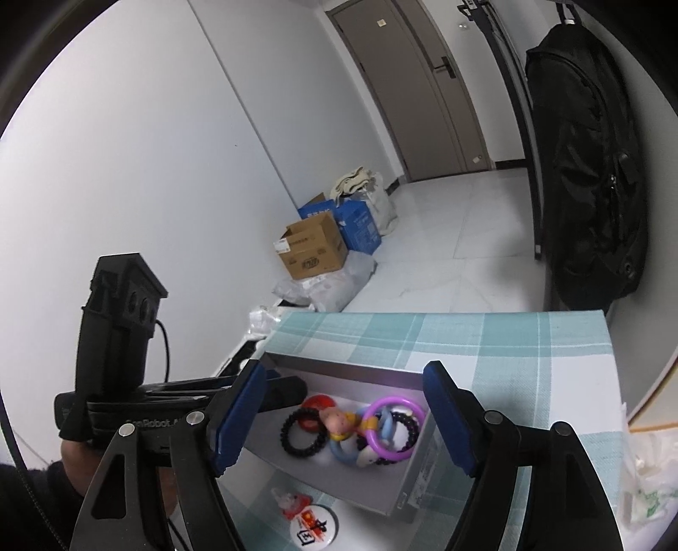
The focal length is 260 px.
Checking: how far is the surface at (458,265) from my camera right now? (in cm) Digits only.
102.7
Checking: how far is the surface at (555,210) from my camera right now? (in cm) Digits only.
28.5
Checking: how far is the surface at (362,402) from my camera right now? (in cm) Digits only.
22.8
Checking: how far is the surface at (270,107) from my camera right now? (in cm) Digits only.
112.6
